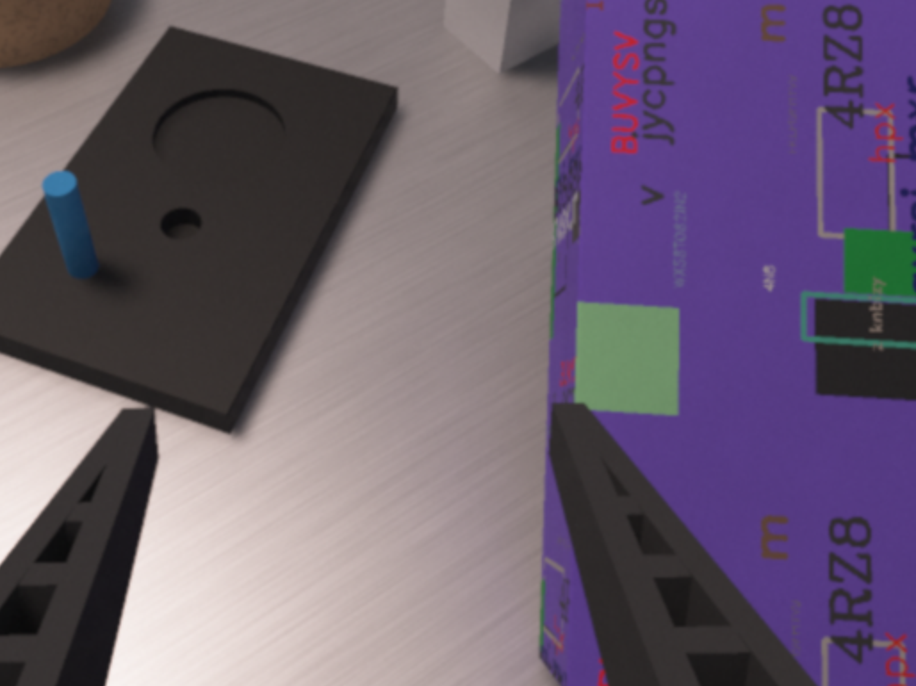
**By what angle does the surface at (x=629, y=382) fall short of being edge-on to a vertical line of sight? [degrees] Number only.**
61

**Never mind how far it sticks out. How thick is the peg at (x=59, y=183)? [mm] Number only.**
7

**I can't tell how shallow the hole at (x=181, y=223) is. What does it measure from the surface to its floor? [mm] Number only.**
7

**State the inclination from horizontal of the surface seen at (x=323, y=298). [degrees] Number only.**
0

